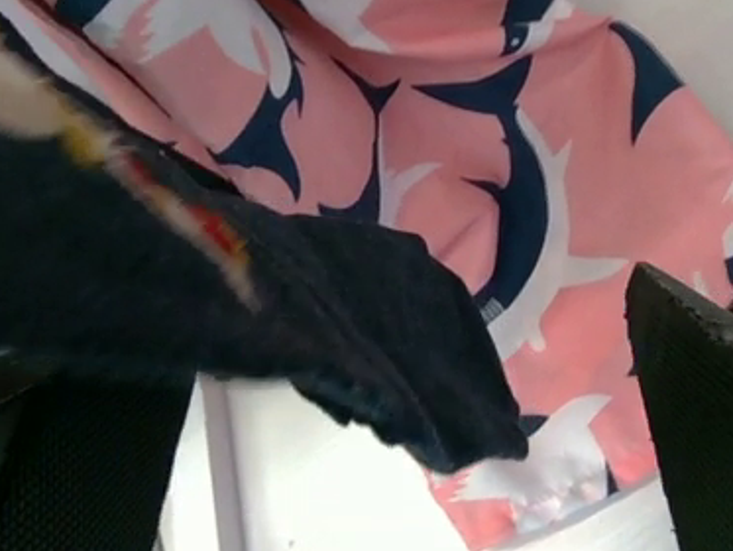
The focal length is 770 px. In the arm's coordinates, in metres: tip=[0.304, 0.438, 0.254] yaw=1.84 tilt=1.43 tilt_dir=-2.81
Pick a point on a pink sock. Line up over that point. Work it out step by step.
Pink sock: pixel (454, 91)
Spot straight below the gripper: (648, 477)
Offset right in the image: about -0.052 m
Offset up in the image: about 0.165 m
Image right, in the arm's axes = (cos(yaw), sin(yaw)) = (cos(1.84), sin(1.84)) = (-0.266, 0.964)
Image up, in the arm's axes = (-sin(yaw), cos(yaw)) = (-0.964, -0.266)
Move = offset right * image right + offset up * image up = -0.052 * (-0.266, 0.964) + 0.165 * (-0.964, -0.266) = (-0.145, -0.094) m
Goal = tip + move = (0.304, 0.438) + (-0.145, -0.094) = (0.159, 0.344) m
Distance to move = sqrt((-0.145)^2 + (-0.094)^2) = 0.173 m
Lined up before moving (within 0.02 m)? 0.173 >= 0.02, so no
